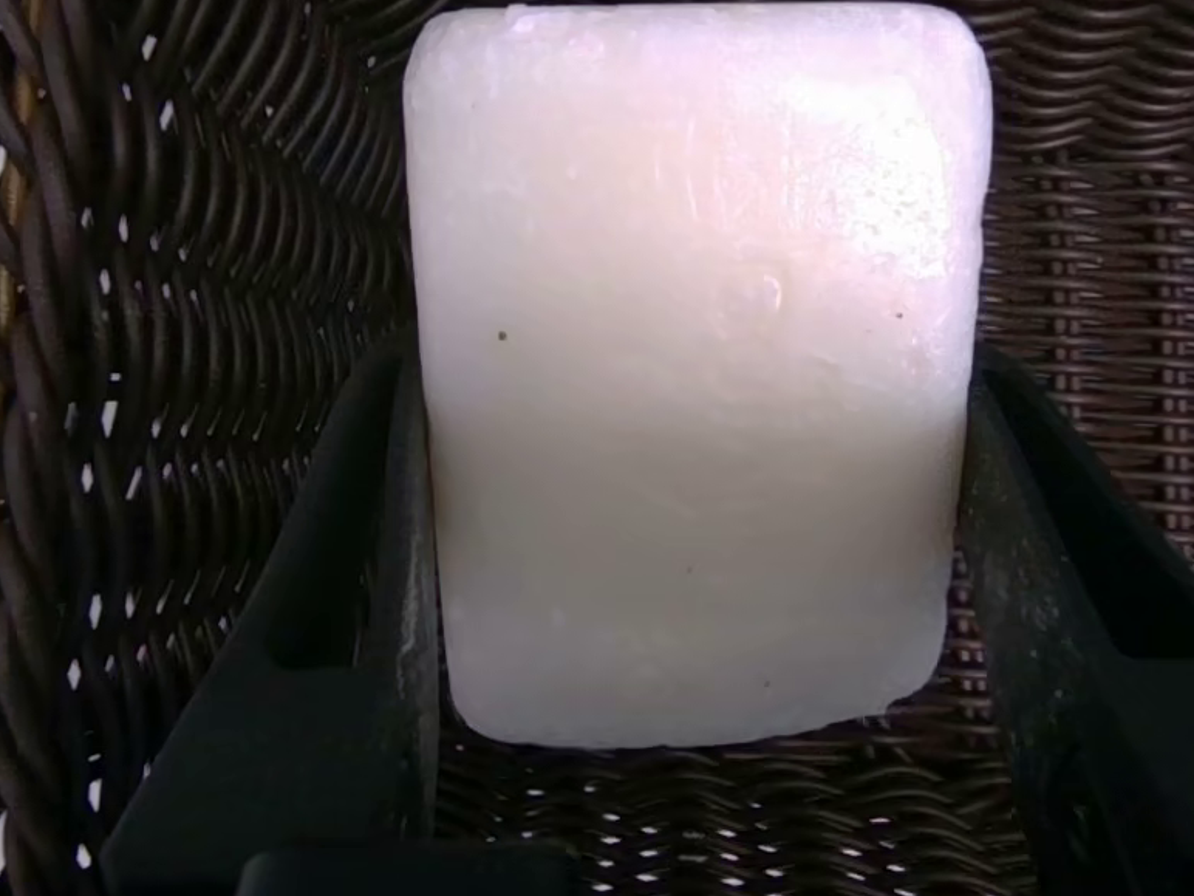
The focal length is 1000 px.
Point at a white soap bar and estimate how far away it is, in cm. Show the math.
Pixel: (693, 376)
Edge pixels: (696, 5), (703, 744)
Apparent size = sqrt((703 - 696)^2 + (744 - 5)^2) = 739 px
Physical size ≈ 8.7 cm
Depth = focal length * physical size / apparent size = 1000 * 8.7 / 739 = 11.8 cm
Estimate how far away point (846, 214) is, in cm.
10.9
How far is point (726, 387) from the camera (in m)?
0.112
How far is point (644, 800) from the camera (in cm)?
18.4
